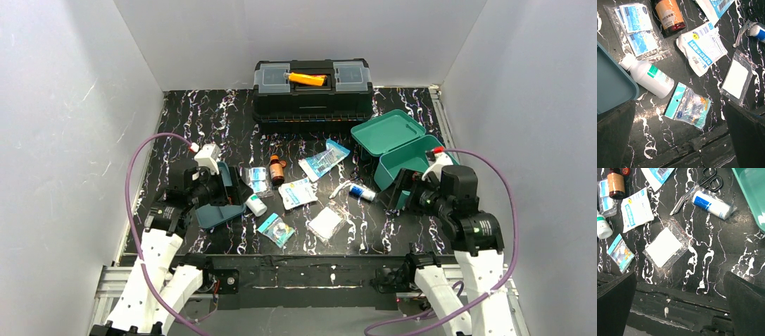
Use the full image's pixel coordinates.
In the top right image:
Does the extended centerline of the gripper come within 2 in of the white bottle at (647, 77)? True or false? False.
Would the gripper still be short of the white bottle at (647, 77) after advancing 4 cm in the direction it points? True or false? True.
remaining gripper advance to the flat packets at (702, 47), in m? 0.205 m.
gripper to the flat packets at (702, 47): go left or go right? Right.
